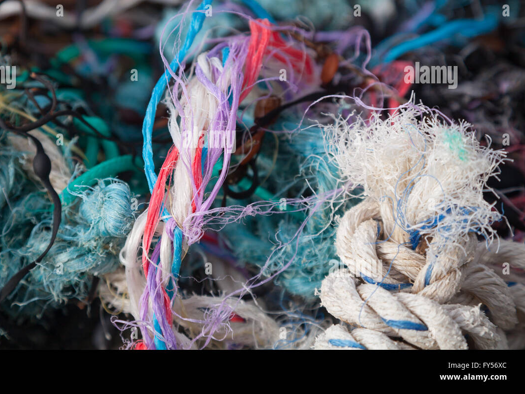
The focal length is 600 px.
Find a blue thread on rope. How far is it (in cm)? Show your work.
Position in the image: (386, 285)
Endpoints: (361, 277), (411, 286)
Apparent size = √((411 - 361)² + (286 - 277)²) = 51 px
True size ≈ 1.9 cm
Distance = focal length × true size / apparent size = 600 × 1.9 / 51 = 22.4 cm
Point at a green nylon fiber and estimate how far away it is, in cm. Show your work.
Position in the image: (99, 174)
Endpoints: (60, 195), (132, 158)
Apparent size = √((132 - 60)² + (195 - 158)²) = 81 px
True size ≈ 3.6 cm
Distance = focal length × true size / apparent size = 600 × 3.6 / 81 = 26.7 cm
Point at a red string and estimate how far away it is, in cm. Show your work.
Position in the image: (156, 203)
Endpoints: (145, 276), (172, 145)
Apparent size = √((172 - 145)² + (276 - 145)²) = 134 px
True size ≈ 5.2 cm
Distance = focal length × true size / apparent size = 600 × 5.2 / 134 = 23.3 cm
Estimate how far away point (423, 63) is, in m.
0.314
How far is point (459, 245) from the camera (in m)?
0.217
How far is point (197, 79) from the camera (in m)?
0.248
